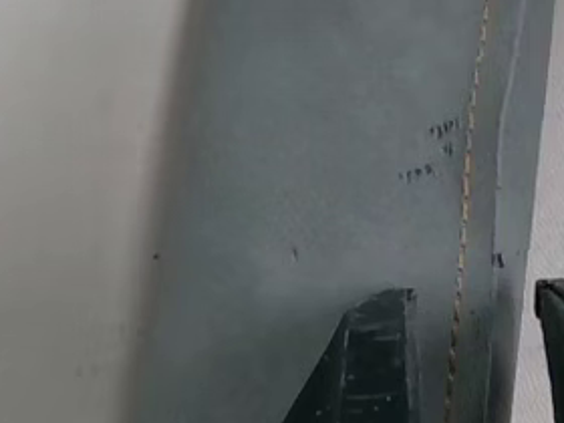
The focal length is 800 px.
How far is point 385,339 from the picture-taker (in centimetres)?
8.3

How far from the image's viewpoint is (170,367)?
0.117 metres

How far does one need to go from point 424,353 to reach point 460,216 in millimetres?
20

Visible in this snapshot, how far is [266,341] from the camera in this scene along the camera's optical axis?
111mm

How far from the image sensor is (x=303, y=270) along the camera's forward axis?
4.40 inches

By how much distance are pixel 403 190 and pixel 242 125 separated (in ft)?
0.092

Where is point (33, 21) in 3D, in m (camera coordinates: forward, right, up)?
(0.174, -0.051, 0.039)

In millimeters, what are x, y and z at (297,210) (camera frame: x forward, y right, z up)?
(115, 2, 0)

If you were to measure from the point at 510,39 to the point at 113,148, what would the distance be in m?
0.083

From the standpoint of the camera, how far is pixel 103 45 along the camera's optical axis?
16.8cm

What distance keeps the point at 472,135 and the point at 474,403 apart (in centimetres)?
3.7

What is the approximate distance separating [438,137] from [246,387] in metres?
0.043

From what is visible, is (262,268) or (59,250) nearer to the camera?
(262,268)

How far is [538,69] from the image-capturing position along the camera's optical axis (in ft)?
0.388

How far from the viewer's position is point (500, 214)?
0.108m

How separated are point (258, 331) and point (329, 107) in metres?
0.034

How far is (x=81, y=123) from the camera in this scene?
165 millimetres

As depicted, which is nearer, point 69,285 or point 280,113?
point 280,113

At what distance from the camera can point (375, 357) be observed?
0.263 feet

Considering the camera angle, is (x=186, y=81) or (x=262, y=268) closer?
(x=262, y=268)

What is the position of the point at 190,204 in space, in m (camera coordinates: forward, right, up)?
(0.124, -0.013, 0.001)
